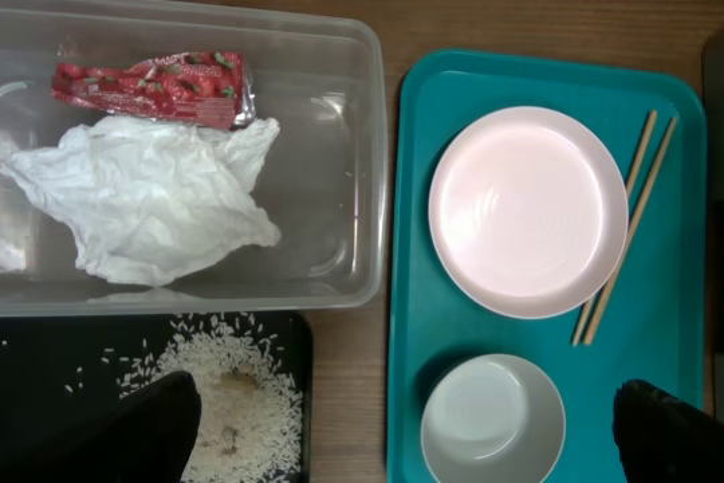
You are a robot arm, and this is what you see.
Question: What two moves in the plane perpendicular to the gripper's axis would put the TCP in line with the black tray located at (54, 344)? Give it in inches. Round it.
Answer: The gripper should go 11 in to the left and 6 in down.

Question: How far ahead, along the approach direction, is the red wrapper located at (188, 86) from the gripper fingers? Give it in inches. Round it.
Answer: Estimated 11 in.

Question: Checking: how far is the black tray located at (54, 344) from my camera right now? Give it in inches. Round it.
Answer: 13 in or so.

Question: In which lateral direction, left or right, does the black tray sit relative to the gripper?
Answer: Left, no doubt.

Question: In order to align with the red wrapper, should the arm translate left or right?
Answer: Left, that's it.

